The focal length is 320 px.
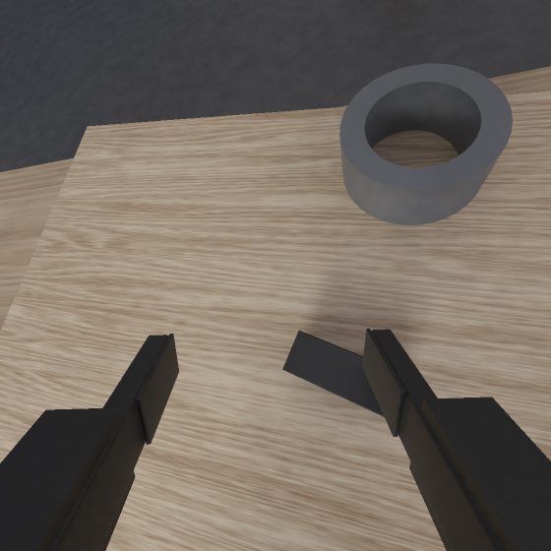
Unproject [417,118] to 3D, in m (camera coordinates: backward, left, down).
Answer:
(-0.266, -0.120, -0.132)

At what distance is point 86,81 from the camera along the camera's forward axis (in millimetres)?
1558

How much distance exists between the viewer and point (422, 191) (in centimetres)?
20.7

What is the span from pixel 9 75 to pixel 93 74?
0.633 meters

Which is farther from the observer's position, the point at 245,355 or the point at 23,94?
the point at 23,94

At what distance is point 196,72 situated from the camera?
1.374 m

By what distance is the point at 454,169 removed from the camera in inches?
8.09

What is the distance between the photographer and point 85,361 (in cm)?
28.1

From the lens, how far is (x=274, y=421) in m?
0.226

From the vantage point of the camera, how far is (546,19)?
1030 mm

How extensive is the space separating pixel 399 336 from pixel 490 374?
0.190 feet

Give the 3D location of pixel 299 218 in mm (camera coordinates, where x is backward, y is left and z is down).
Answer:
(-276, -21, -50)

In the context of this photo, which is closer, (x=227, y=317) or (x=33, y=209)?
(x=227, y=317)

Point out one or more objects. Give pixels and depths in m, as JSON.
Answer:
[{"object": "block", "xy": [332, 370], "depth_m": 0.198}]

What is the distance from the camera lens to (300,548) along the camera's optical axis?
198mm

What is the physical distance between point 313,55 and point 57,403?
4.616 feet

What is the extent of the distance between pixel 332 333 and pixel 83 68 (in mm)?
2026

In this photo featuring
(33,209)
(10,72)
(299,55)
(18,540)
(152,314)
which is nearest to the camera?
(18,540)
